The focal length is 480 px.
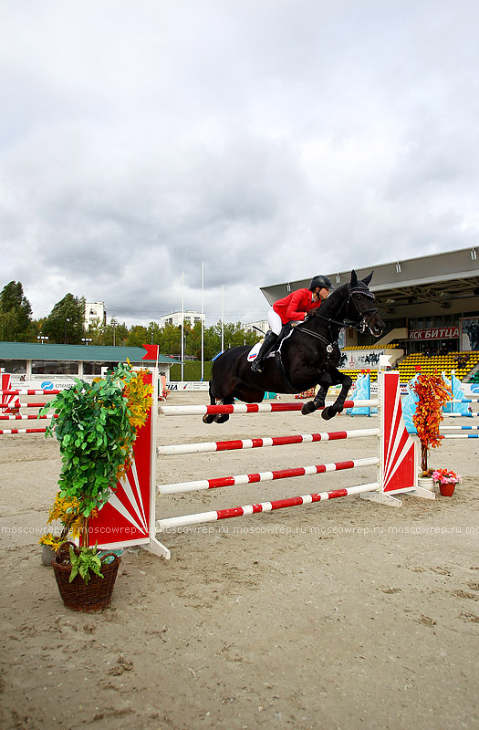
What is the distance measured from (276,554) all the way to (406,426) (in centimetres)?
249

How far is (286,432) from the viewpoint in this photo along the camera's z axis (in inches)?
438

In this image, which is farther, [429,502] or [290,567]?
[429,502]

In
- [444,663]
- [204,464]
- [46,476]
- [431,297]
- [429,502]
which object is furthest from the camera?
[431,297]

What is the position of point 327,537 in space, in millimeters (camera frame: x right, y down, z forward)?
(726, 1426, 3967)

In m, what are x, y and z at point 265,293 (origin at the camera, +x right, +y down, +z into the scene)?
(1.89, -5.29, 35.34)

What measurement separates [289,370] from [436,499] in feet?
8.37

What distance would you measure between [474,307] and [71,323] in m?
47.5

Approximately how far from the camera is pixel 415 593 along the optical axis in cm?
288

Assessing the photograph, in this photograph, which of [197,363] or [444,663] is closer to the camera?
[444,663]

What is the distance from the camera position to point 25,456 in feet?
25.6

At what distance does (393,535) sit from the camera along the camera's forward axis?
160 inches

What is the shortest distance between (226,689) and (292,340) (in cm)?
282

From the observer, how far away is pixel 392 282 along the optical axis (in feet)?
95.6

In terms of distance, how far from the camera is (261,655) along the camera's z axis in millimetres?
2195

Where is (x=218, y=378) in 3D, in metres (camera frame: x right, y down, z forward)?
(-0.21, 0.13, 4.79)

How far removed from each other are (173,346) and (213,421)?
5995 cm

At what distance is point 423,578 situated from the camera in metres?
3.11

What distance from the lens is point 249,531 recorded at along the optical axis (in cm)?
411

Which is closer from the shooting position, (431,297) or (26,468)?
(26,468)

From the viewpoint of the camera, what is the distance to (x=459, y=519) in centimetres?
455

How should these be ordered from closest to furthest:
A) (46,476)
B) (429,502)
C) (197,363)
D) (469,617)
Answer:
(469,617) → (429,502) → (46,476) → (197,363)

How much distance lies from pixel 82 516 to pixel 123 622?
687 mm
